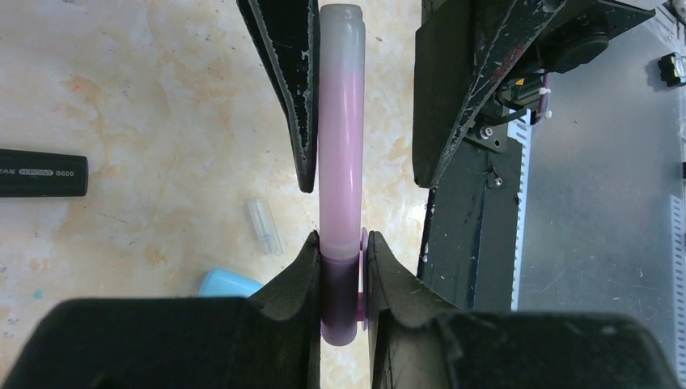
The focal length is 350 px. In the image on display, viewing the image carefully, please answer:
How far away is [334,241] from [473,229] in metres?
0.27

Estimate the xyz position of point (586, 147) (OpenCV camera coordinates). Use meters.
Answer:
(0.320, -0.063, 0.468)

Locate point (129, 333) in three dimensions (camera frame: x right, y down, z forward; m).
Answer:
(-0.021, 0.013, 0.032)

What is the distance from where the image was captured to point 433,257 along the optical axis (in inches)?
12.81

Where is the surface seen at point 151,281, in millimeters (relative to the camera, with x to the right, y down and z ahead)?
(-125, 55, 220)

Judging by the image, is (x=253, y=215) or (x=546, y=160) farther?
(x=546, y=160)

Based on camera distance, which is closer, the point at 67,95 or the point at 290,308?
the point at 290,308

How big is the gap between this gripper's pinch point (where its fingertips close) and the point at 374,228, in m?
0.15

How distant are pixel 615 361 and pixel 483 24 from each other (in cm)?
9.0

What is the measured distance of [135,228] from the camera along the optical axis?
219mm

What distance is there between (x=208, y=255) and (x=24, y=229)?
9.9cm

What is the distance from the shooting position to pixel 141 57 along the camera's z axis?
0.767 ft

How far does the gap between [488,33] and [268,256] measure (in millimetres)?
208

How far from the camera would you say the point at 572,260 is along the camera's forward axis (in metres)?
0.42

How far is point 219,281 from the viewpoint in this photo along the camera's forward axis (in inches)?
8.74

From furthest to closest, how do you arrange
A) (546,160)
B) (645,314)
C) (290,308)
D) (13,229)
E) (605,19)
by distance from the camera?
(645,314) > (546,160) > (605,19) > (13,229) > (290,308)

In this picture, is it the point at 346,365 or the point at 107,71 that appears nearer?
the point at 107,71

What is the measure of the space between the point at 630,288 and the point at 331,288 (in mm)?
532

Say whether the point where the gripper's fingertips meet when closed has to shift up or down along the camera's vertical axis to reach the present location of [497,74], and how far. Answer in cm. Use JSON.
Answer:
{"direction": "up", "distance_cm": 5.6}

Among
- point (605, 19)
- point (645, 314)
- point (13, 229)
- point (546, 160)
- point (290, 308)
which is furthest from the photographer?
point (645, 314)

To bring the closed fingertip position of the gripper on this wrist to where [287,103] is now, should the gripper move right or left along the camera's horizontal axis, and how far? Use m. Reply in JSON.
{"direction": "left", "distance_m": 0.018}

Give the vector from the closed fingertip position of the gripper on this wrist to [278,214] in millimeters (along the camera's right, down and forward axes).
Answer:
(-53, -4, 115)

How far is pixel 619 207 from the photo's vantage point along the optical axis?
1.595 ft

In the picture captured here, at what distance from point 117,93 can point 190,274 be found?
0.13 metres

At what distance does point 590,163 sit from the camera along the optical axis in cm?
46.8

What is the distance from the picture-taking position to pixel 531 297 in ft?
1.23

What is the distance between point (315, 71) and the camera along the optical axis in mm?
98
